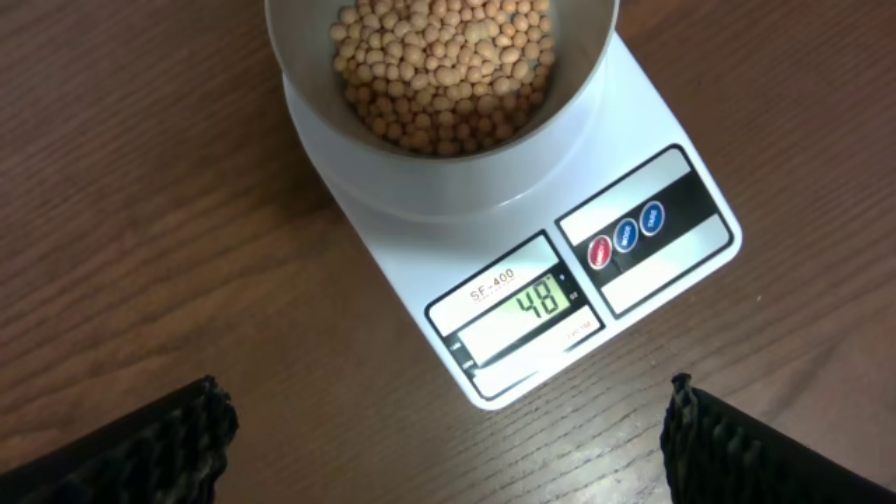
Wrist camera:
Along the gripper's forward direction, how far do the fingertips have left to the scale at x=637, y=114?
5.7 in
Horizontal alignment with the scale at x=637, y=114 requires moving which way, left or right?
Right
up or down in the picture so the gripper points at the scale at x=637, y=114
Up
